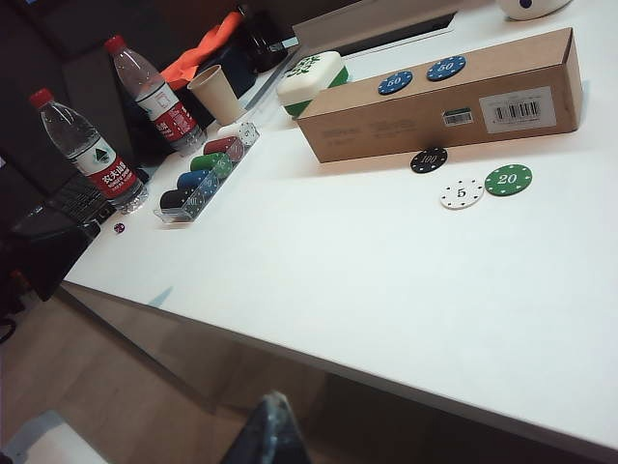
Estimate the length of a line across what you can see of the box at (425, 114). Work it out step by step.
Real span ≈ 29.3 cm
Edges: (308, 143), (579, 77)
Span in the image = √((579 - 308)² + (143 - 77)²) = 279 px
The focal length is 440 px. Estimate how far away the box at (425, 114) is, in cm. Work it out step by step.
Depth = focal length · real span / span in the image = 440 · 29.3 / 279 = 46.2 cm
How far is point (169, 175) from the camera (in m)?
0.819
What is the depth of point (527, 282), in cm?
30.9
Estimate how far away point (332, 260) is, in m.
0.425
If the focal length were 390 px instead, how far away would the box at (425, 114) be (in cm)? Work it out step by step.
Depth = focal length · real span / span in the image = 390 · 29.3 / 279 = 41.0 cm
